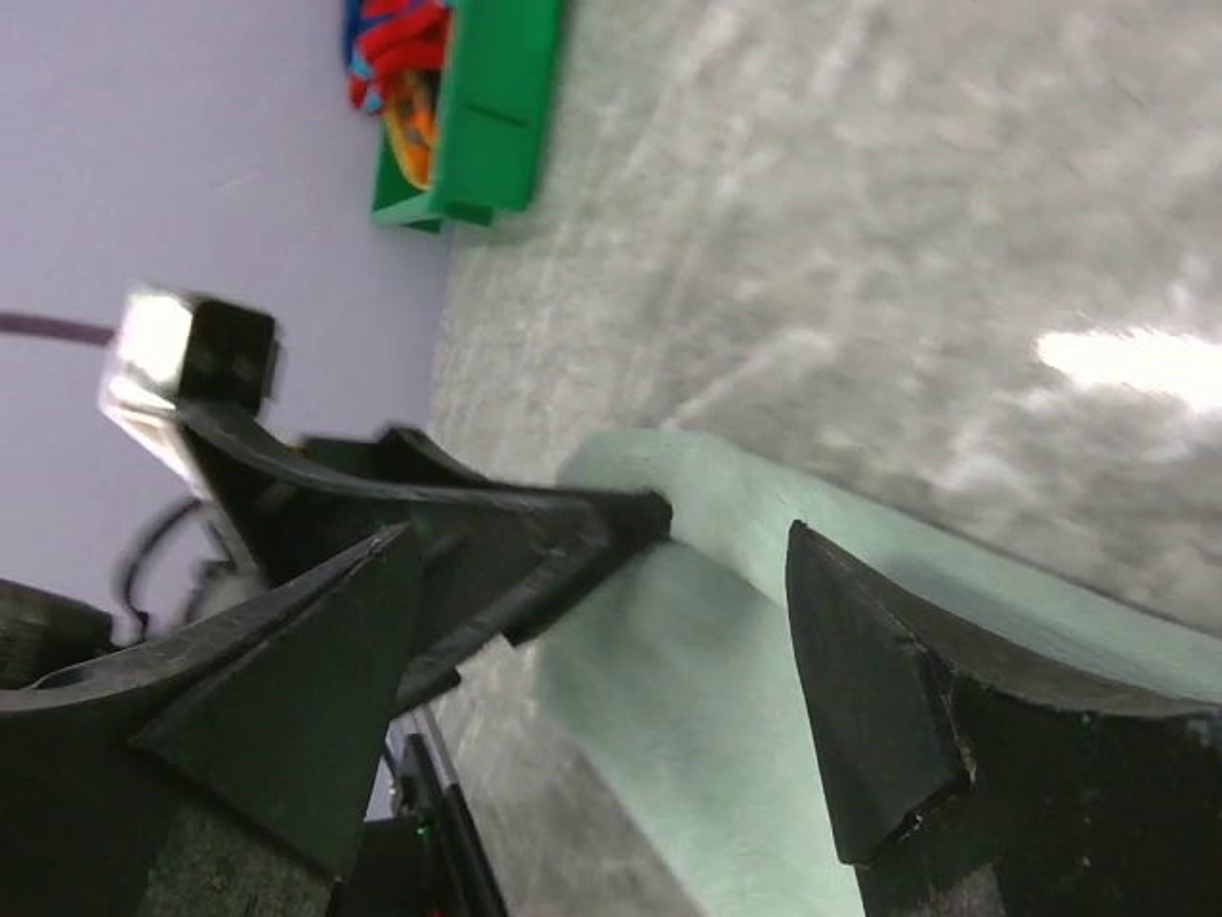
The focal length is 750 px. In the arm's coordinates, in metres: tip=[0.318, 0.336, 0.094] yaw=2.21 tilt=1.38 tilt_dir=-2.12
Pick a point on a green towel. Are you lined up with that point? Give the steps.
Green towel: pixel (669, 677)
Going straight down, the gripper lands at: (899, 572)
Error right in the image ~ -0.087 m
Error up in the image ~ -0.026 m
Image right, in the arm's axes = (cos(yaw), sin(yaw)) = (cos(2.21), sin(2.21)) = (-0.597, 0.803)
Image up, in the arm's axes = (-sin(yaw), cos(yaw)) = (-0.803, -0.597)
Move = error right * image right + error up * image up = -0.087 * (-0.597, 0.803) + (-0.026) * (-0.803, -0.597) = (0.073, -0.054) m
Goal = tip + move = (0.318, 0.336) + (0.073, -0.054) = (0.391, 0.282) m
Length of the move = sqrt(0.073**2 + (-0.054)**2) = 0.091 m
Lined up (within 0.02 m)? 0.091 >= 0.02, so no
